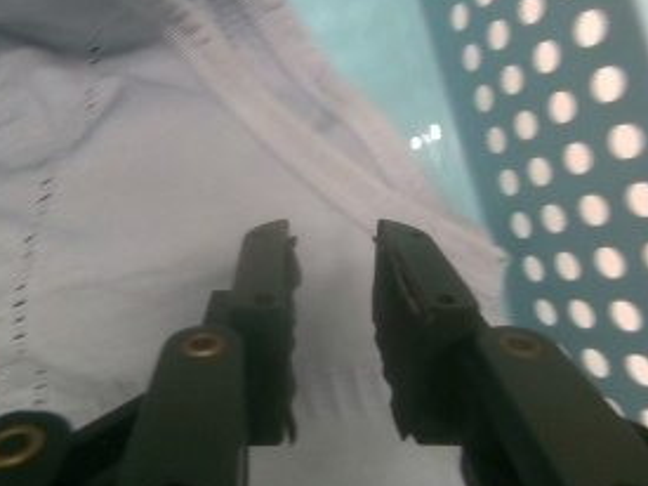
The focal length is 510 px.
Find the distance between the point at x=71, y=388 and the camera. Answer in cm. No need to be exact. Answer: Approximately 16 cm.
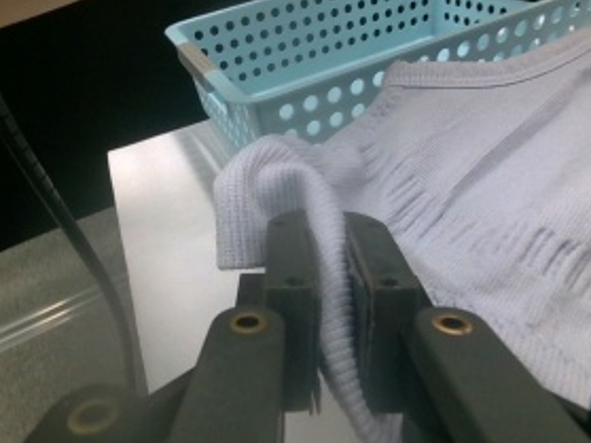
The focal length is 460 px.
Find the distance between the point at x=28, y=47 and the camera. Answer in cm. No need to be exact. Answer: Approximately 110 cm.
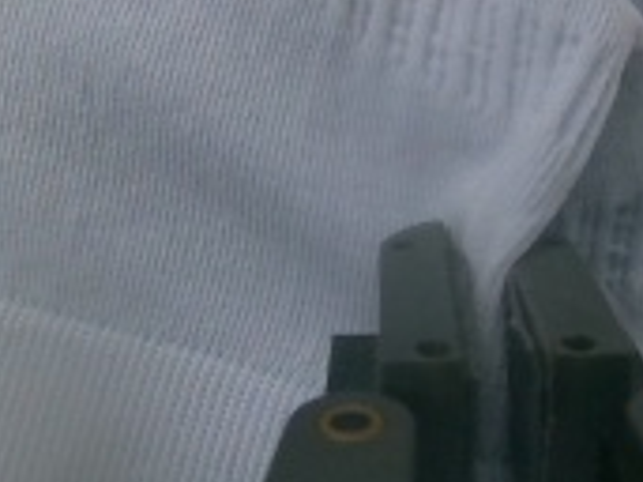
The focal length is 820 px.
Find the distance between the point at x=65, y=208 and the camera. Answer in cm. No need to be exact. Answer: Approximately 10 cm.
